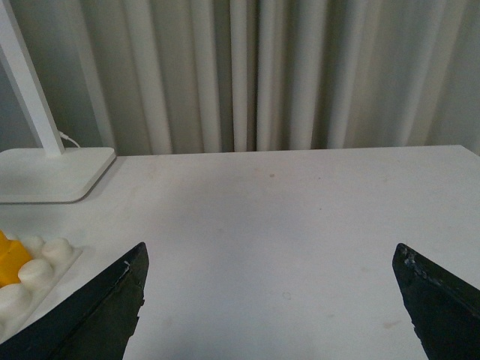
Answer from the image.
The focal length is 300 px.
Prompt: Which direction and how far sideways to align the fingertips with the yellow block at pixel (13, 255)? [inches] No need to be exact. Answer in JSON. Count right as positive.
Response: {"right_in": -9}

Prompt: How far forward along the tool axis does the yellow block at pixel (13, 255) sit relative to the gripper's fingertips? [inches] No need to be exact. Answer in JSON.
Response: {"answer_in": 6}

